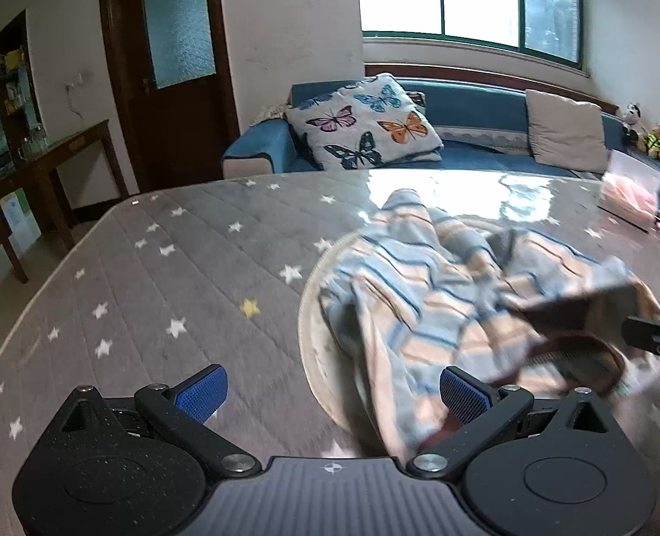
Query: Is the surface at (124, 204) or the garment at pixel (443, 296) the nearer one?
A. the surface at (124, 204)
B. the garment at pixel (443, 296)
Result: B
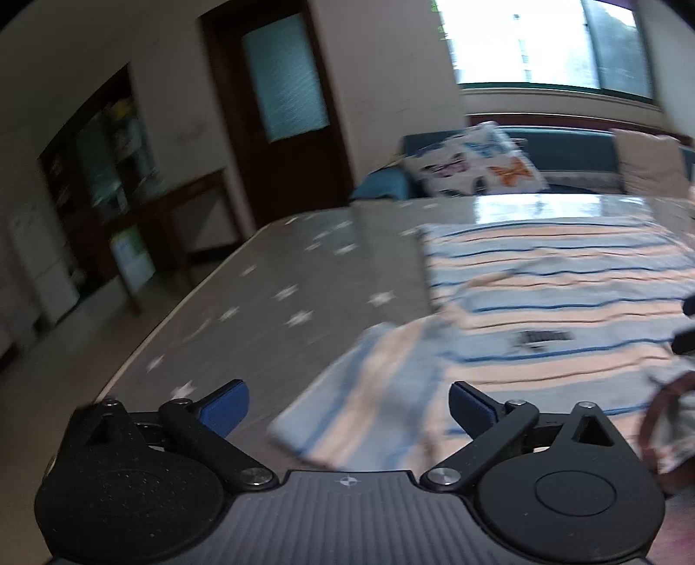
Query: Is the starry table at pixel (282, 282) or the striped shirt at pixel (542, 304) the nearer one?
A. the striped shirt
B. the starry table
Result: A
